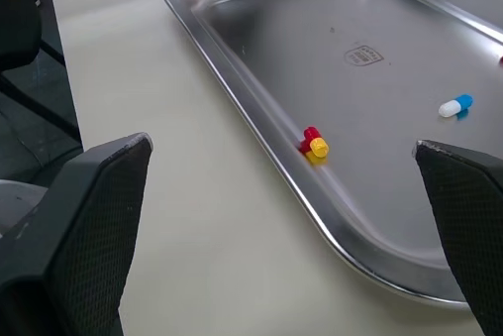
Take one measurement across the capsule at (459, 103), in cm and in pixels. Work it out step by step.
Real size ≈ 1.9 cm
Edges: (440, 113), (471, 98)
Size in pixels = √((471 − 440)² + (113 − 98)²) = 34 px
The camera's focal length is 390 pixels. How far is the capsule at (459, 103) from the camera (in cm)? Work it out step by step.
Depth = focal length × real size ÷ size in pixels = 390 × 1.9 ÷ 34 = 21.8 cm
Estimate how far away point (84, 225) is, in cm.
6.3
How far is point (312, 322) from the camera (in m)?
0.137
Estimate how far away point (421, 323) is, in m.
0.131
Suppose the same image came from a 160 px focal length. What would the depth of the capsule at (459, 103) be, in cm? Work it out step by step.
Depth = focal length × real size ÷ size in pixels = 160 × 1.9 ÷ 34 = 8.9 cm
